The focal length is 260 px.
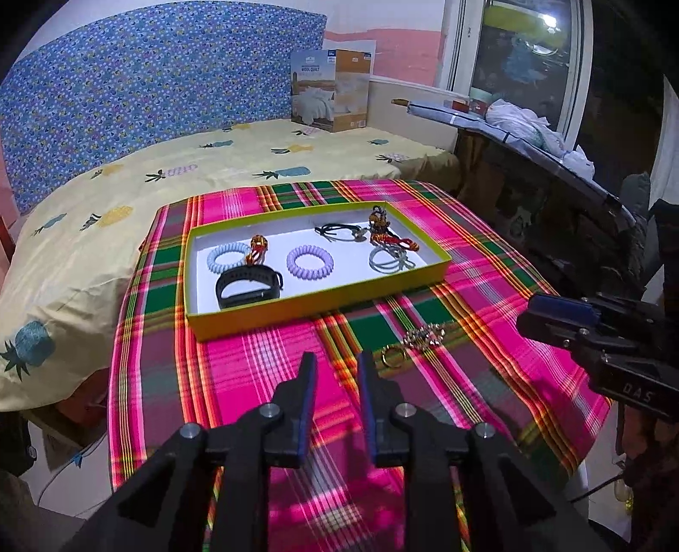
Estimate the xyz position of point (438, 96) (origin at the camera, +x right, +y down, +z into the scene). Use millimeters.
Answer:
(529, -968, 1099)

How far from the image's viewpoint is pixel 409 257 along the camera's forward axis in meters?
0.33

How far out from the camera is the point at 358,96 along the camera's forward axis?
1.29m

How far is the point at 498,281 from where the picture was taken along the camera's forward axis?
32.2cm

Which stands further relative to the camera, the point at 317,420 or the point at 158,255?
the point at 158,255

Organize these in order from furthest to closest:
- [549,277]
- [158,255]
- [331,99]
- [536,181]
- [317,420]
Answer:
[331,99], [536,181], [549,277], [158,255], [317,420]

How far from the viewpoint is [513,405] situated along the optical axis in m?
0.18

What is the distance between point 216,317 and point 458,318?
0.774 feet

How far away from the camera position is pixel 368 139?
1291mm

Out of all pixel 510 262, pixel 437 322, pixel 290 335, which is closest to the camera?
pixel 290 335

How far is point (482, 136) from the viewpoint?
57.4 cm

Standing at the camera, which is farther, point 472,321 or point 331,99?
point 331,99

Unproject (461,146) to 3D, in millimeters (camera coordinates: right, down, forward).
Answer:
(631, -678, 1143)

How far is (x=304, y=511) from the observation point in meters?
0.11

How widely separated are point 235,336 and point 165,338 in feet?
0.23

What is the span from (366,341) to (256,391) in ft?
0.34

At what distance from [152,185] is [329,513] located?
2.943 feet

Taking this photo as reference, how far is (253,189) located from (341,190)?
162 mm

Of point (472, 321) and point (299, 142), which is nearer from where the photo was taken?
point (472, 321)

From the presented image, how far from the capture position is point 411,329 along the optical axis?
0.24 meters

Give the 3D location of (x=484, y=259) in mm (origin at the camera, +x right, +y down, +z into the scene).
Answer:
(218, -27, 355)

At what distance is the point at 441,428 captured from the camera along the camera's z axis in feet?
0.22

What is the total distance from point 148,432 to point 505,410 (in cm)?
29.3
